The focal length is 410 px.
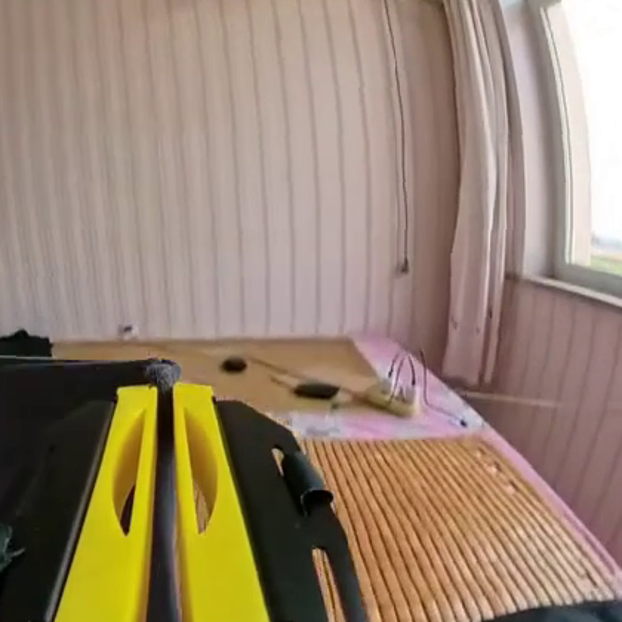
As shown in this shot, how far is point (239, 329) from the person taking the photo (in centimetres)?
226.1

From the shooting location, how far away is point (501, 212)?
186.6 cm

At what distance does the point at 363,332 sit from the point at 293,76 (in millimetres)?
1346

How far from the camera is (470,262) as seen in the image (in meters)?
1.94

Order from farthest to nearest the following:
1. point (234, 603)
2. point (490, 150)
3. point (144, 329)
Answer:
point (144, 329) > point (490, 150) > point (234, 603)

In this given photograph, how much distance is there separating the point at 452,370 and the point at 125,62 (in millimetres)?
2257

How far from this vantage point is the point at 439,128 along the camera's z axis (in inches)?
80.91

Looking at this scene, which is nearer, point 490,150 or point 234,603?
point 234,603

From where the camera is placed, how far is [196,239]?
2.14 metres

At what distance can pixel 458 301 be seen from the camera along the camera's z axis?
78.69 inches

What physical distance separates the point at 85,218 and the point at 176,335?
85.1cm

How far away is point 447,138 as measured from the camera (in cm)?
206.8

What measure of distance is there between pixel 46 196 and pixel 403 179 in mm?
1919

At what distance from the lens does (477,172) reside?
6.093 ft

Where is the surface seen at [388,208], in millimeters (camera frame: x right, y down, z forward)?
(409, -516, 2148)

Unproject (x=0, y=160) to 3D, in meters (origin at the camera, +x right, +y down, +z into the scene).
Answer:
(-1.692, -0.974, 1.888)

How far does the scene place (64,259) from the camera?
208.8cm

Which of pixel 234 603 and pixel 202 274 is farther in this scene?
pixel 202 274

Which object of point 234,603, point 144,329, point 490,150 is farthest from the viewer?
point 144,329

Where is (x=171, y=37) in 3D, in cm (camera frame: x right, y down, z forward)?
(-58.8, -143.8, 185.7)

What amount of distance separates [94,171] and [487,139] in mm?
1952

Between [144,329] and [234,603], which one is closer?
[234,603]

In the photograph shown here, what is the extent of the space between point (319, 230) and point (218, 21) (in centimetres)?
118.4
